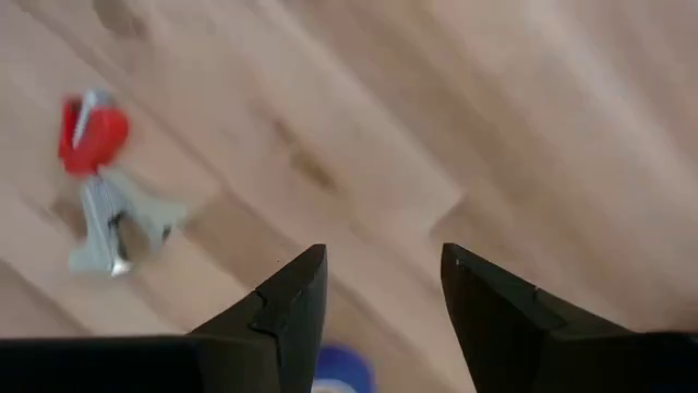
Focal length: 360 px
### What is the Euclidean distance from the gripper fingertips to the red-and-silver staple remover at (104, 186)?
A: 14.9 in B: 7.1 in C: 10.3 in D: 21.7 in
B

